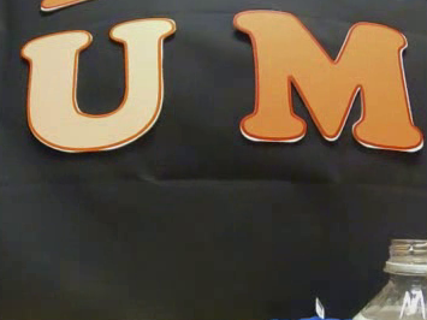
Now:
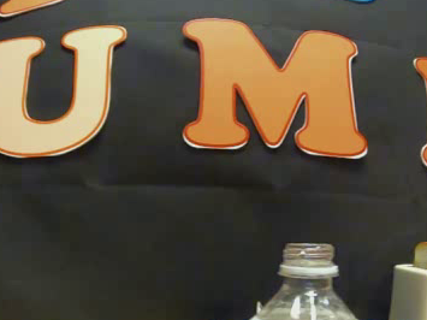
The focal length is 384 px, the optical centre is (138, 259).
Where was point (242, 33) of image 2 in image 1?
[292, 24]
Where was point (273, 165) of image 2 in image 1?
[331, 158]
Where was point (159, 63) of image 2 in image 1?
[210, 55]
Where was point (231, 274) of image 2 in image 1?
[291, 270]
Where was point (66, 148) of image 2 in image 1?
[121, 142]
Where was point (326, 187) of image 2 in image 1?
[383, 180]
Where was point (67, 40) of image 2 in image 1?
[115, 33]
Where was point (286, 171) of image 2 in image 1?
[344, 164]
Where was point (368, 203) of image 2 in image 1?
[425, 197]
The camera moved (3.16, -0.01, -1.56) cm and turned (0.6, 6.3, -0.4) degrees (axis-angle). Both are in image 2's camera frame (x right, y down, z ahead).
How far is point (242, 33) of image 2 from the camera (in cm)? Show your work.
Match in image 1: (292, 24)
Lens distortion: too large to triangulate
Estimated depth: about 65.7 cm
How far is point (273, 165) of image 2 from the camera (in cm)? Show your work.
Match in image 1: (331, 158)
Lens distortion: too large to triangulate
Estimated depth: about 69.2 cm
